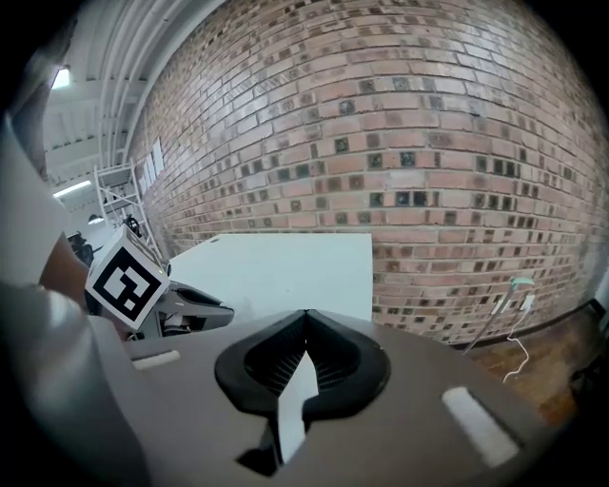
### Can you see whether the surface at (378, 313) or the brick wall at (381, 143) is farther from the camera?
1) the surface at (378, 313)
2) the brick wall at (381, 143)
1

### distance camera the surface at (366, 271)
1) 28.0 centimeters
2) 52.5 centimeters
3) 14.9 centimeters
1

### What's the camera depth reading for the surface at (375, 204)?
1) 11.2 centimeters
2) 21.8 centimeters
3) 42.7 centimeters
3

